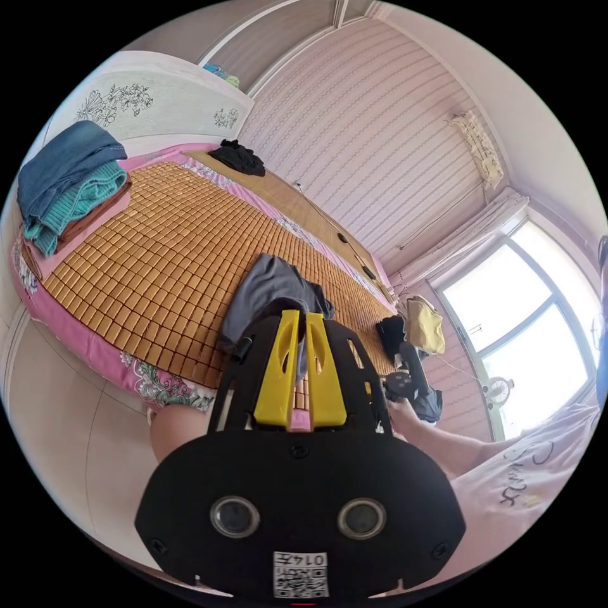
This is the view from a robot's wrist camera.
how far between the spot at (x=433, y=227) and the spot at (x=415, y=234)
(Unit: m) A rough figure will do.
0.30 m.

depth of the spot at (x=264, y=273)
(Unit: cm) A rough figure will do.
60 cm.

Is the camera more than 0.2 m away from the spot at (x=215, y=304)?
Yes.

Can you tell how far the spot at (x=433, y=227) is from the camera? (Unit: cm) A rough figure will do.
197 cm.

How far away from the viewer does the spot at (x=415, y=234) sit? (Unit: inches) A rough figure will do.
82 in.

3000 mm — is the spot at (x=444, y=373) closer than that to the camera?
Yes.

